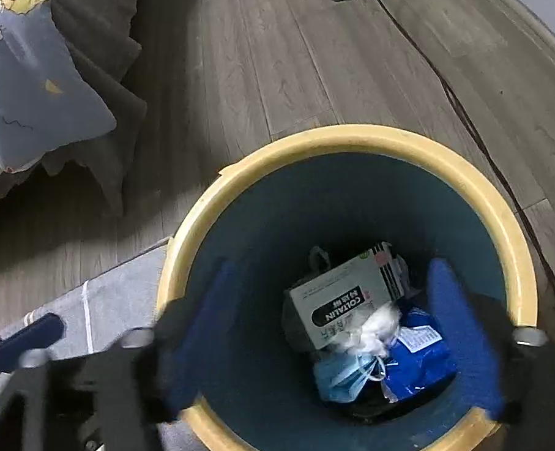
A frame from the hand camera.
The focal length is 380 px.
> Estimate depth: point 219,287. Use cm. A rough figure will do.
11 cm.
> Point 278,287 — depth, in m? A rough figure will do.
0.40 m.
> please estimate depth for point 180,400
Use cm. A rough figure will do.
8 cm.
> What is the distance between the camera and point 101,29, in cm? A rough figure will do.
67 cm.
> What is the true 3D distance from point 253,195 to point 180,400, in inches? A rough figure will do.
9 in.
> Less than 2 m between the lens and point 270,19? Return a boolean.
True
